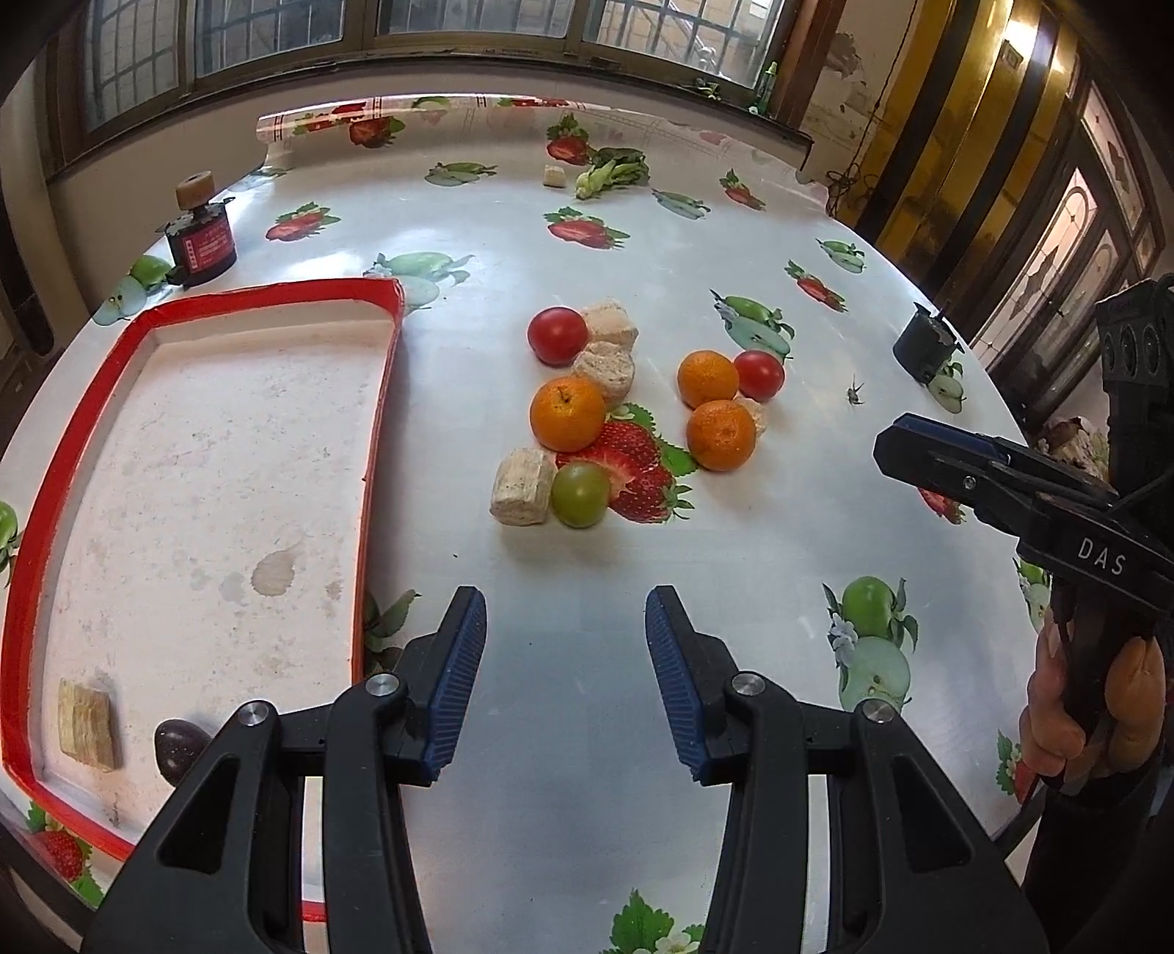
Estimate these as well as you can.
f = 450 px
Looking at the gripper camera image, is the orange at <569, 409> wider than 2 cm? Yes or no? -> yes
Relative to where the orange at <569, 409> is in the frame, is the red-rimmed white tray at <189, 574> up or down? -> down
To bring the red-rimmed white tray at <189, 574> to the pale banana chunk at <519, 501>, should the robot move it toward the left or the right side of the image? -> right
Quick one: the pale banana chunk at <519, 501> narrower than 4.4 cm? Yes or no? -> yes
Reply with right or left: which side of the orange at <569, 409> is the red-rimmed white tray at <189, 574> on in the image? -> left
